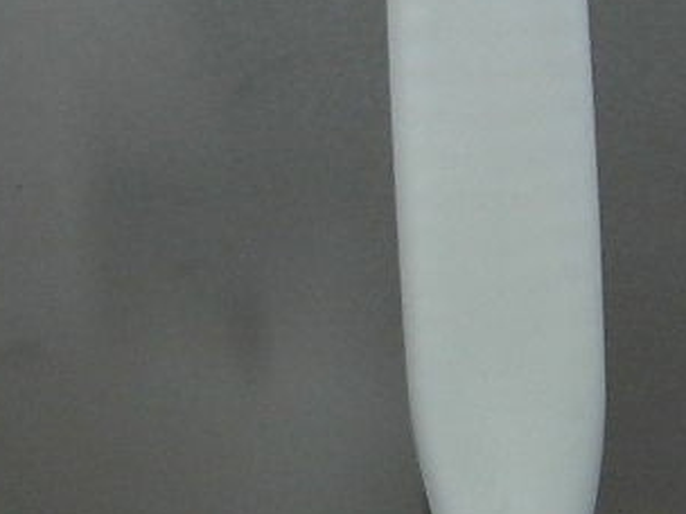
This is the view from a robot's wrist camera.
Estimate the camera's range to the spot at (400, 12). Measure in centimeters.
It's roughly 21.3 cm from the lens.
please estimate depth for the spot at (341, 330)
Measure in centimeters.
The camera is 26.6 cm from the spot at (341, 330).
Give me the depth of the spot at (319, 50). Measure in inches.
The camera is 10.3 in from the spot at (319, 50).
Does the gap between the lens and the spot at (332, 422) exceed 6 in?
Yes
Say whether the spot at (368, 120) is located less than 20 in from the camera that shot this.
Yes
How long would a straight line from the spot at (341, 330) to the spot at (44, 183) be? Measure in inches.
About 3.4 in, straight-line.
